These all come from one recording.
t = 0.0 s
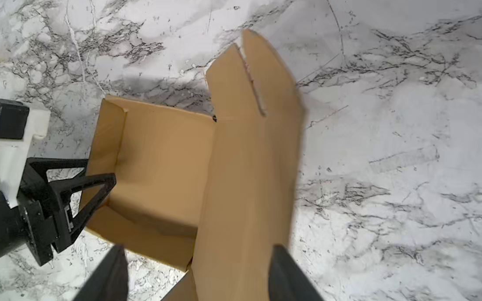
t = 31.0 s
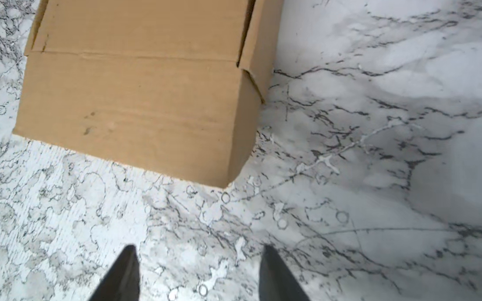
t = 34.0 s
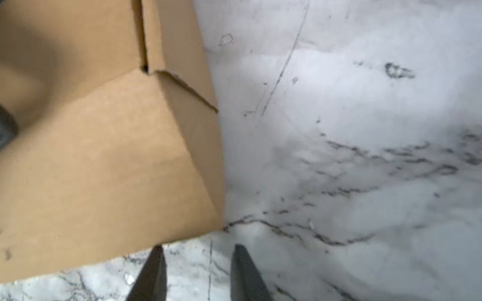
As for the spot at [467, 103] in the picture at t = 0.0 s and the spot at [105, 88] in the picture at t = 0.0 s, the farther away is the spot at [105, 88] in the picture at t = 0.0 s.
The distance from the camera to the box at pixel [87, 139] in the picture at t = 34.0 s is 0.080 meters.
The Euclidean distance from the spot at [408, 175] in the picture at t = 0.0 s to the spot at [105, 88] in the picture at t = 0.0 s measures 0.389 meters.
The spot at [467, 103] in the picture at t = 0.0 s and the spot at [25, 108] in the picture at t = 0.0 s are 0.415 meters apart.
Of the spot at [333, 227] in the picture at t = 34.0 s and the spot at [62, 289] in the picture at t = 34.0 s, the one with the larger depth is the spot at [62, 289] in the picture at t = 34.0 s.
